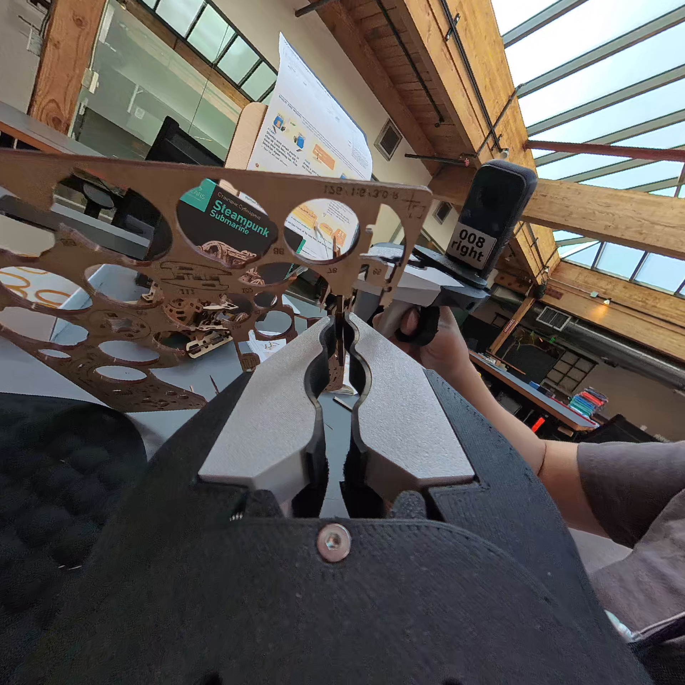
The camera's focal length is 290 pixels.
1. In this picture, how far from the camera is point 40,115? Measure in meters. Reply in plain English.
Depth: 1.793 metres.
2. What's the range from the camera to point 113,488? Measure in meters. Reply in plain English.
Close to 0.144 metres.
3. Say the depth of point 350,325. Measure in meters. Reply in plain English.
Somewhere near 0.121 metres.
4. Estimate the camera's range to point 167,401. Measure in meters. Reply in plain English.
The camera is 0.194 metres from point 167,401.
5. Which is at a greater distance from the camera, point 585,512 or point 50,81? Reply in plain English.
Farther: point 50,81
6. I'd like to know the distance between point 40,115 and point 167,401. Measure in meters. Reply in plain English.
I get 2.792 metres.
7. What is the depth value of point 157,671? Measure in meters. Reply in plain English.
Roughly 0.038 metres from the viewpoint.
